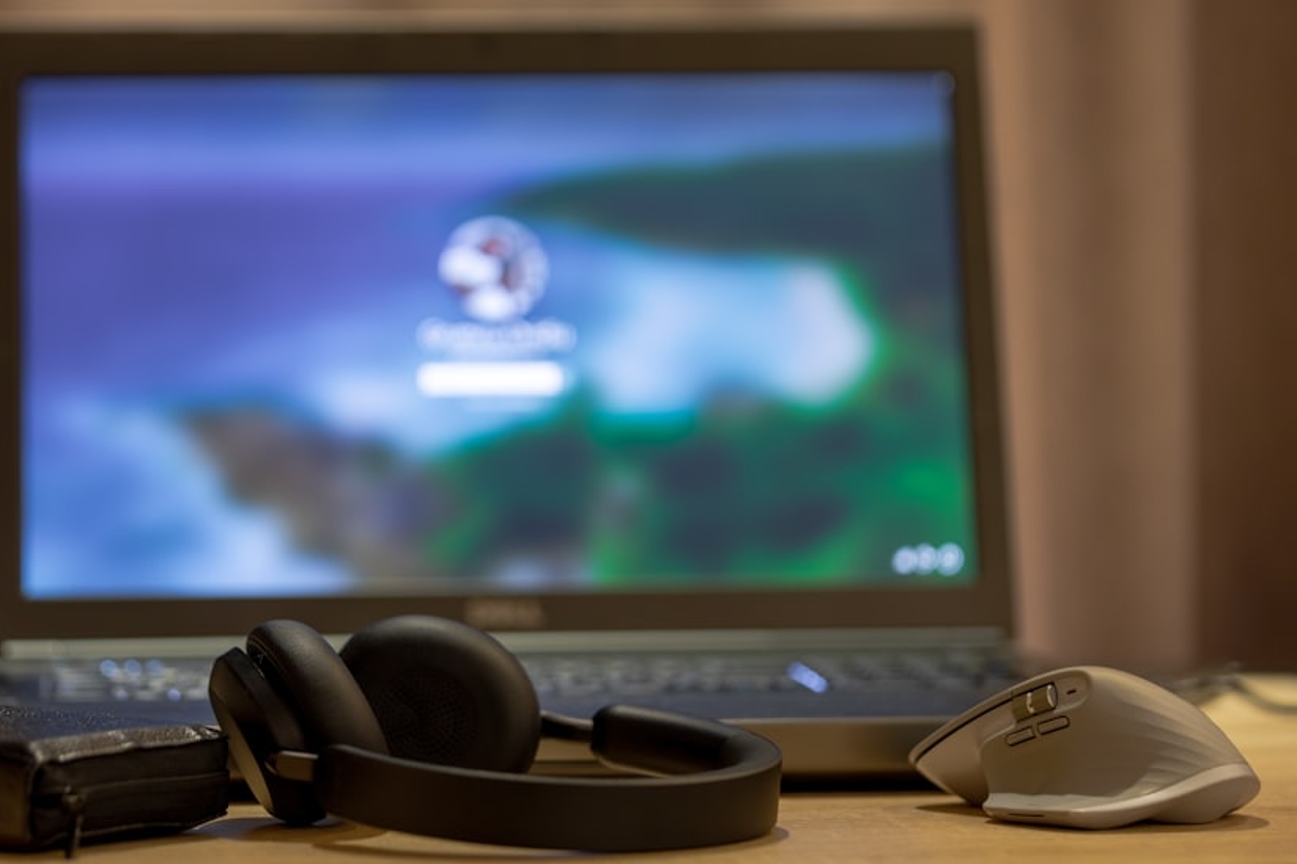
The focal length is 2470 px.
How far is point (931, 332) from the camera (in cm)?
103.7
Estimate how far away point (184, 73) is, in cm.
102.8
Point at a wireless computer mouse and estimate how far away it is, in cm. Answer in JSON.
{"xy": [1090, 753], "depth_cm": 73.6}
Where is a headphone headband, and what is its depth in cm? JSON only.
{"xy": [474, 745], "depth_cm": 75.4}
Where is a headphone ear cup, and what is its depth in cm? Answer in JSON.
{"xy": [446, 693], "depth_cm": 75.9}
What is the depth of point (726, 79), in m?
1.044
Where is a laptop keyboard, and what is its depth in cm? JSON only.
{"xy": [597, 682], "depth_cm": 90.6}
